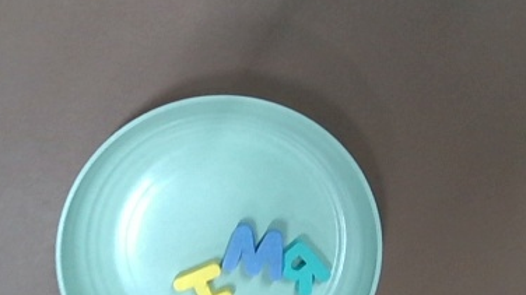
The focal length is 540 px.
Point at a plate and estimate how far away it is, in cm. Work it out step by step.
Position in the image: (200, 168)
Opposite edges: (56, 250), (381, 250)
Apparent size = 381 - 56 = 325 px
Physical size ~ 19.8 cm
Distance = focal length * physical size / apparent size = 540 * 19.8 / 325 = 32.9 cm
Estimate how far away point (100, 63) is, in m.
0.326
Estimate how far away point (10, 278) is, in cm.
34.8
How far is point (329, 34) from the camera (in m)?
0.334
